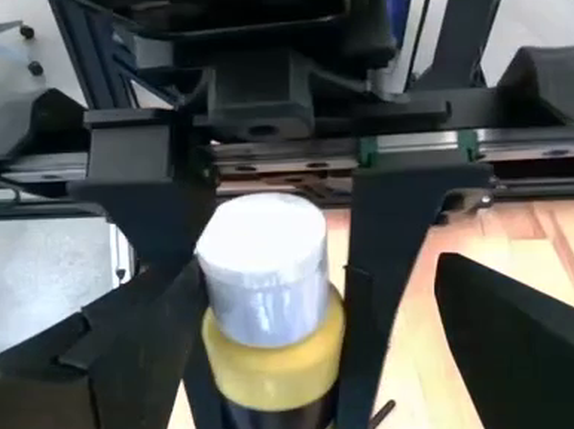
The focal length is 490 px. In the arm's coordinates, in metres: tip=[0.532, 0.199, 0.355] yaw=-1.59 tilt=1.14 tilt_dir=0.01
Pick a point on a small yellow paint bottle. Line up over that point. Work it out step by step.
Small yellow paint bottle: pixel (268, 351)
Where the gripper would land: (323, 273)
Gap right in the picture ~ -0.013 m
Gap up in the picture ~ -0.017 m
Picture right, in the arm's axes = (cos(yaw), sin(yaw)) = (cos(-1.59), sin(-1.59)) = (-0.019, -1.000)
Picture up, in the arm's axes = (-sin(yaw), cos(yaw)) = (1.000, -0.019)
Move = gap right * picture right + gap up * picture up = -0.013 * (-0.019, -1.000) + (-0.017) * (1.000, -0.019) = (-0.017, 0.013) m
New position = tip + move = (0.532, 0.199) + (-0.017, 0.013) = (0.515, 0.212) m
Distance to move = sqrt((-0.017)**2 + 0.013**2) = 0.021 m
Already lined up (within 0.02 m)? 0.021 >= 0.02, so no
